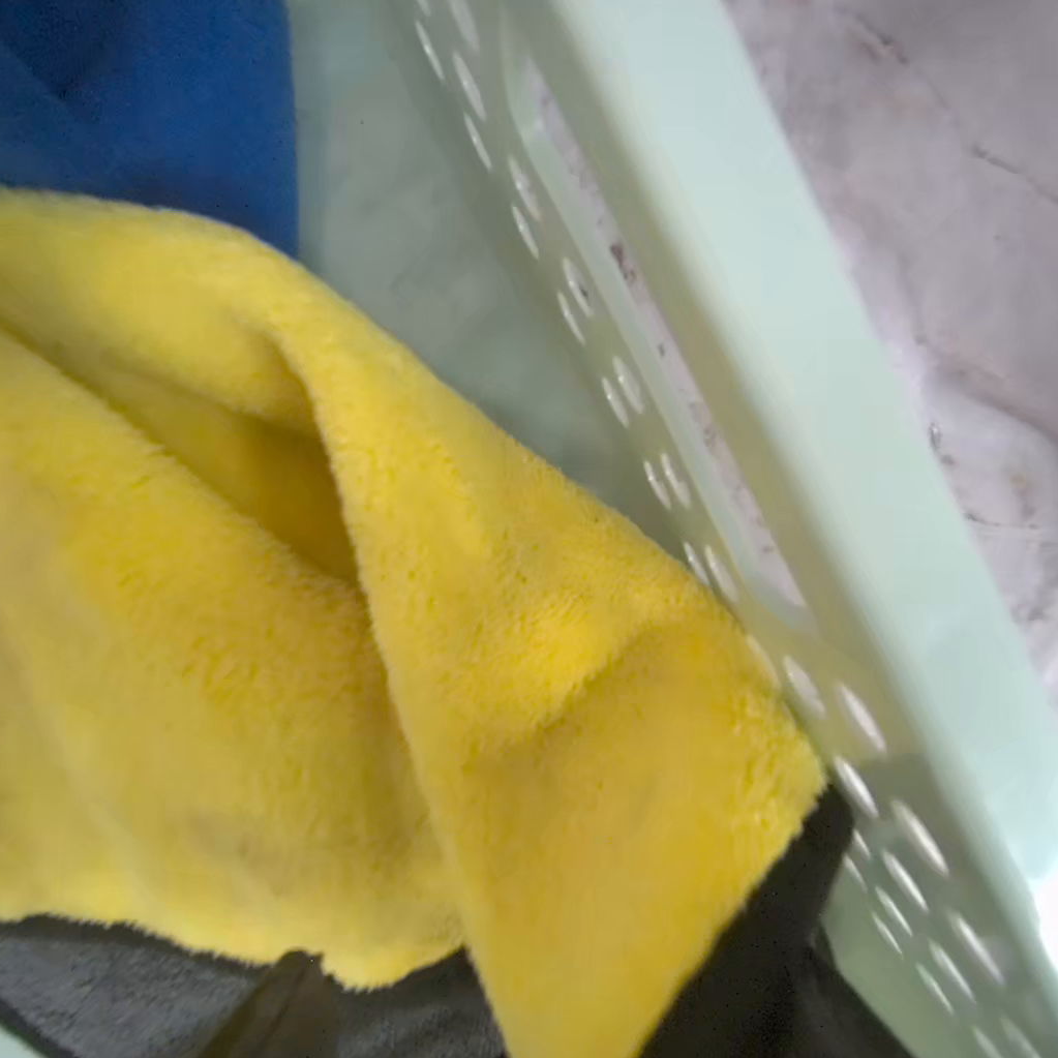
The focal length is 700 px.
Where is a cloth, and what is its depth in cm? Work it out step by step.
Location: (97, 607)
Opposite edges: (128, 921), (292, 264)
Size in the image = sqrt((292 - 128)**2 + (921 - 264)**2) = 677 px
Real size ~ 10.1 cm
Depth = focal length * real size / size in the image = 700 * 10.1 / 677 = 10.4 cm
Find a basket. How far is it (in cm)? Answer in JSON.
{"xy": [558, 52], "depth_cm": 5.9}
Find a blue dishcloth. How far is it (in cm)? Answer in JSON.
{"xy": [103, 78], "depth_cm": 10.6}
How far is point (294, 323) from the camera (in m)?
0.096
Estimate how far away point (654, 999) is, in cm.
7.6
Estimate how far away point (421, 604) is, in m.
0.094
